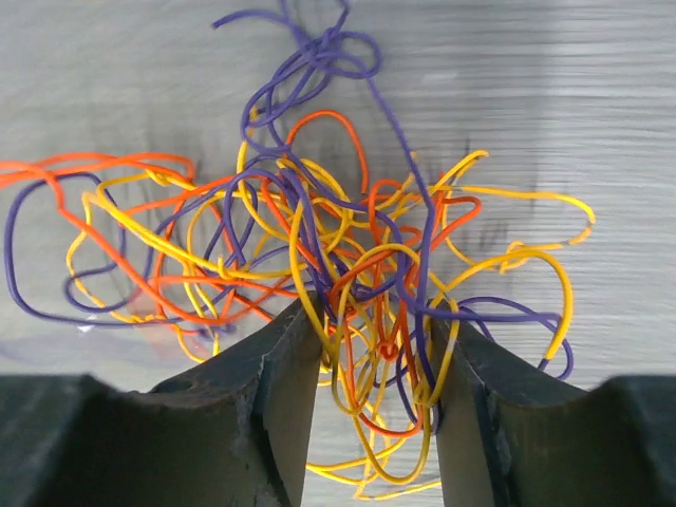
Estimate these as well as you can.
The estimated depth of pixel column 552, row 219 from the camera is 17 centimeters.
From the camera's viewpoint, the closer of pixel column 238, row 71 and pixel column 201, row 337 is pixel column 238, row 71.
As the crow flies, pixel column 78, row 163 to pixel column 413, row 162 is 13 centimeters.
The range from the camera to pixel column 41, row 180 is 19 centimeters.
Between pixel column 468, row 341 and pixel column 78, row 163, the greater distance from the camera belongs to pixel column 78, row 163.
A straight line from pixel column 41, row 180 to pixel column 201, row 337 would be 9 centimeters long.
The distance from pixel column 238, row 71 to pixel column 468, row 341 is 12 centimeters.
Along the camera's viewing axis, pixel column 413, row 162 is 16 centimeters out.
